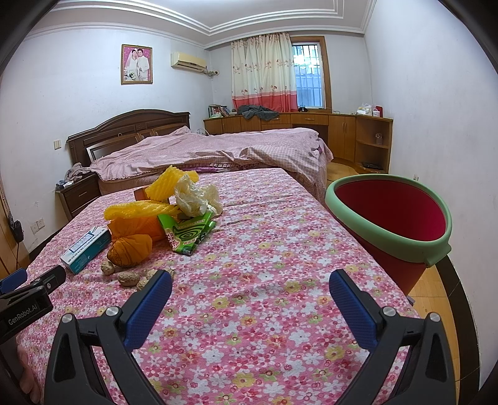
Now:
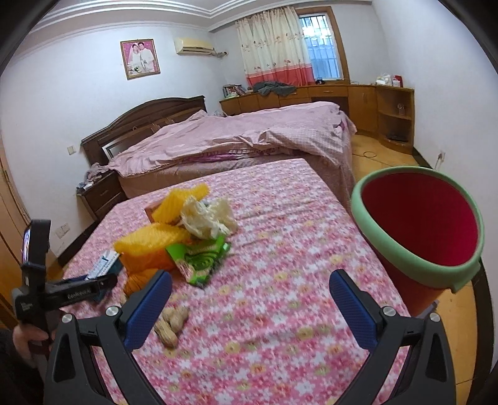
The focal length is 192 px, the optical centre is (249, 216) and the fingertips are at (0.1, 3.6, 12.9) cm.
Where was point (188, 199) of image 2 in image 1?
[183, 176]
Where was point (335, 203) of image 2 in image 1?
[311, 197]
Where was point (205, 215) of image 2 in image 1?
[197, 192]
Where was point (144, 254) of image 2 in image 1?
[136, 217]
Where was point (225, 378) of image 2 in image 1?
[213, 333]
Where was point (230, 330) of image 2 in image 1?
[218, 287]
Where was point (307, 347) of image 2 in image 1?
[296, 299]
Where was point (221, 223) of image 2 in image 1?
[209, 204]
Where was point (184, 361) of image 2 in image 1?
[167, 319]
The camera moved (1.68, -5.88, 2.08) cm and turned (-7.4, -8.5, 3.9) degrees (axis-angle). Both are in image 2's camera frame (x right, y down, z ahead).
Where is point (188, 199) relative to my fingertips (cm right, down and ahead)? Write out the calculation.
Same point in image 1: (183, 176)
Lens distortion: small
Without the rotation = (183, 176) rotated by (7.4, 8.5, -3.9) degrees = (209, 155)
Disparity in y = 155 − 199 = -44 px
Pixels from centre = 155 − 216 = -61 px
Depth = (focal length × move down − pixels from centre × move ahead) / disparity = (192 × (-5.88) − (-61) × 2.08) / (-44) = (-1128.96 − (-126.88)) / (-44) = -1002.08 / (-44) = 22.8 cm
Right of the camera ≈ -7.5 cm
Down from the camera ≈ -2.2 cm
Offset = (right, down, depth) − fingertips = (-7.5, -2.2, 22.8) − (0.1, 3.6, 12.9) = (-7.6, -5.8, 9.9) cm
Between the fingers? no
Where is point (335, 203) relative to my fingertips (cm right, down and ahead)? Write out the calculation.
Same point in image 1: (311, 197)
Lens distortion: small
Without the rotation = (311, 197) rotated by (7.4, 8.5, -3.9) degrees = (344, 164)
Disparity in y = 164 − 203 = -39 px
Pixels from centre = 164 − 216 = -52 px
Depth = (focal length × move down − pixels from centre × move ahead) / disparity = (192 × (-5.88) − (-52) × 2.08) / (-39) = (-1128.96 − (-108.16)) / (-39) = -1020.8 / (-39) = 26.2 cm
Right of the camera ≈ 12.7 cm
Down from the camera ≈ -2.0 cm
Offset = (right, down, depth) − fingertips = (12.7, -2.0, 26.2) − (0.1, 3.6, 12.9) = (12.6, -5.6, 13.3) cm
Between the fingers? no
